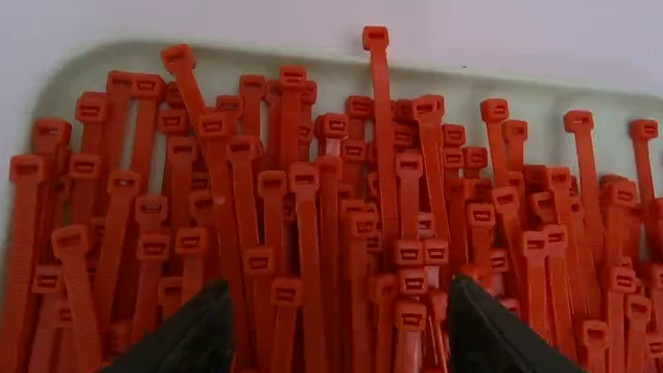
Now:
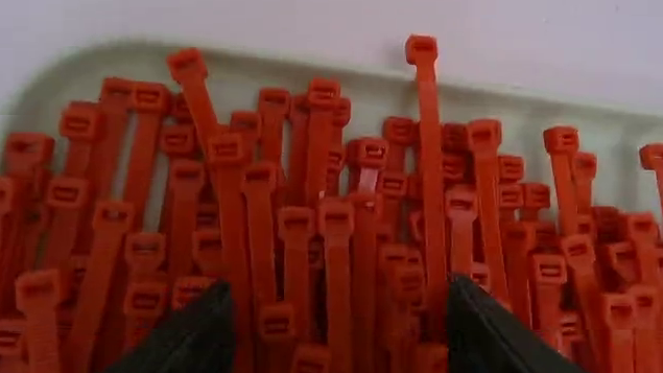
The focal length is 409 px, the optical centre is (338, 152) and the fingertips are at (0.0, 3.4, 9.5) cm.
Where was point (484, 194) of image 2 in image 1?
[429, 157]
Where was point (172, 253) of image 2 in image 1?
[173, 211]
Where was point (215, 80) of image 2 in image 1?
[202, 70]
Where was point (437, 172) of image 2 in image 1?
[389, 140]
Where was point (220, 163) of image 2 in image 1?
[209, 138]
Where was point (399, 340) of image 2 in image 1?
[357, 273]
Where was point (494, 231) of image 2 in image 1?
[438, 187]
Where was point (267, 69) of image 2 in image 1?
[246, 59]
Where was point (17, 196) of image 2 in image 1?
[46, 170]
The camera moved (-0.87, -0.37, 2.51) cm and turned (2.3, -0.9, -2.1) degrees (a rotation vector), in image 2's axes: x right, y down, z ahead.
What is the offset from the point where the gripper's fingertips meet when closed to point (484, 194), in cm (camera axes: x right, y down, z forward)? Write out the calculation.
Same point in image 1: (429, 157)
Lens distortion: small
Without the rotation = (429, 157) rotated by (-2.3, 0.9, 2.1) degrees = (435, 177)
Shift in x = 435 − 484 = -49 px
Pixels from centre = 435 − 338 = 97 px
Depth = (focal length × move right − pixels from centre × move ahead) ÷ shift = (409 × (-0.87) − 97 × 2.51) ÷ (-49) = (-355.83 − 243.47) ÷ (-49) = -599.3 ÷ (-49) = 12.2 cm
Right of the camera = (x − centre x) × depth ÷ focal length = (484 − 338) × 12.2 ÷ 409 = 4.4 cm
Down from the camera = (y − centre y) × depth ÷ focal length = (194 − 152) × 12.2 ÷ 409 = 1.3 cm
Offset = (right, down, depth) − fingertips = (4.4, 1.3, 12.2) − (0.0, 3.4, 9.5) = (4.4, -2.1, 2.7) cm
If I closed now, would that point be between the fingertips? no
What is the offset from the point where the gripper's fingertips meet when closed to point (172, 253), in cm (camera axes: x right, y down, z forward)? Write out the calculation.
Same point in image 1: (173, 211)
Lens distortion: small
Without the rotation = (173, 211) rotated by (-2.3, 0.9, 2.1) degrees = (177, 221)
Shift in y = 221 − 253 = -32 px
Pixels from centre = 221 − 152 = 69 px
Depth = (focal length × move down − pixels from centre × move ahead) ÷ shift = (409 × (-0.37) − 69 × 2.51) ÷ (-32) = (-151.33 − 173.19) ÷ (-32) = -324.52 ÷ (-32) = 10.1 cm
Right of the camera = (x − centre x) × depth ÷ focal length = (172 − 338) × 10.1 ÷ 409 = -4.1 cm
Down from the camera = (y − centre y) × depth ÷ focal length = (253 − 152) × 10.1 ÷ 409 = 2.5 cm
Offset = (right, down, depth) − fingertips = (-4.1, 2.5, 10.1) − (0.0, 3.4, 9.5) = (-4.1, -0.9, 0.6) cm
If I closed now, would that point be between the fingertips? maybe
